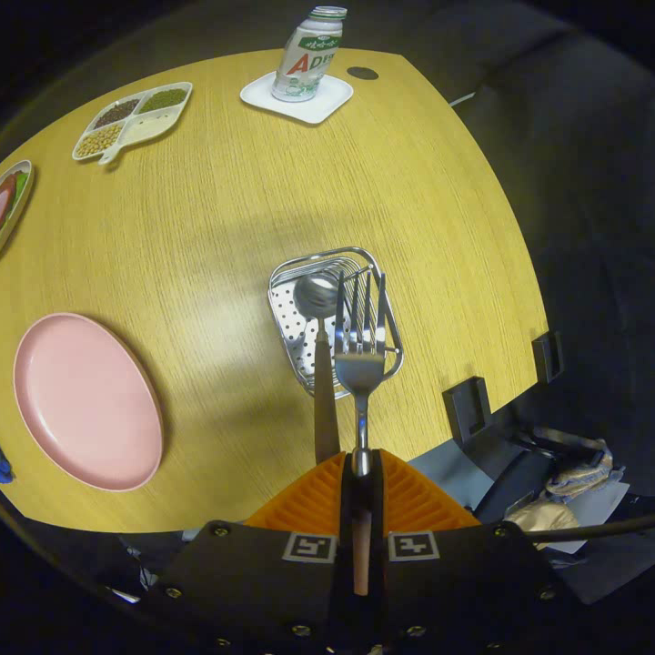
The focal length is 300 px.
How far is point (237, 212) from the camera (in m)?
0.257
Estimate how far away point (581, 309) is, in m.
0.617
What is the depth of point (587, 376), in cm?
65.8
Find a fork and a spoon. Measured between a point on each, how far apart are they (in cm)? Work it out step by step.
Fork: at (361, 385), depth ≈ 14.2 cm
Spoon: at (317, 285), depth ≈ 26.5 cm
Difference in the image plane ≈ 9.2 cm
Depth difference = 26.5 - 14.2 = 12.3 cm
Total distance = sqrt(difference in the image plane^2 + depth difference^2) = sqrt(9.2^2 + 12.3^2) = 15.4 cm
